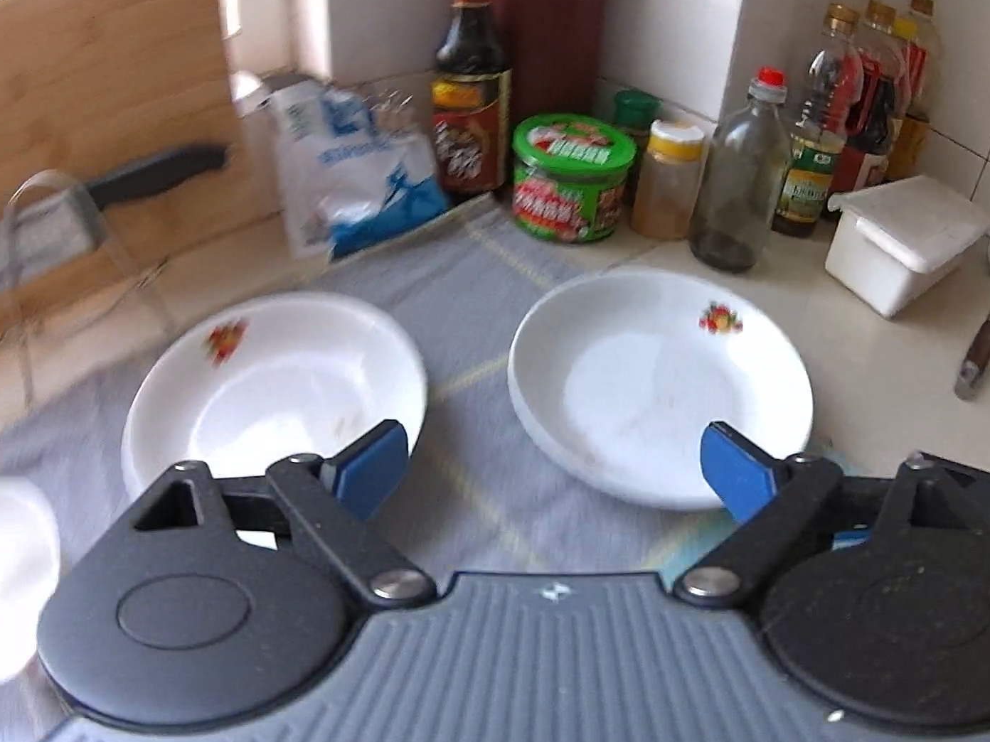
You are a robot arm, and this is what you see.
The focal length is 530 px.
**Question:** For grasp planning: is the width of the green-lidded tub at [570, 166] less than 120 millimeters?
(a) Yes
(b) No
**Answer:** a

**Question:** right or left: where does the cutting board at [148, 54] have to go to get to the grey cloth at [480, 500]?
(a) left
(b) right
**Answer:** b

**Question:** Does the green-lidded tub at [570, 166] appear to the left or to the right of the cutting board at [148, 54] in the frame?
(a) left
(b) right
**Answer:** b

